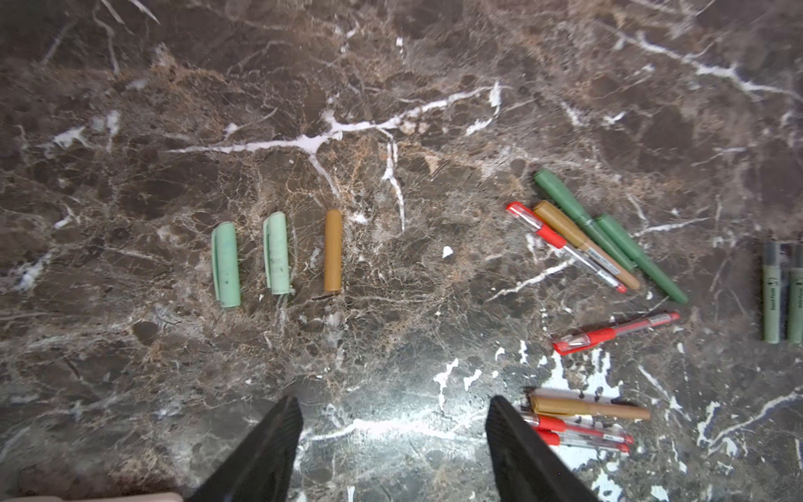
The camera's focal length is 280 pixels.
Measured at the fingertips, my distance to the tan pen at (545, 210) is 23 centimetres.
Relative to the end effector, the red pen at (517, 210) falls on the right.
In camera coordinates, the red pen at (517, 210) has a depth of 26 centimetres.
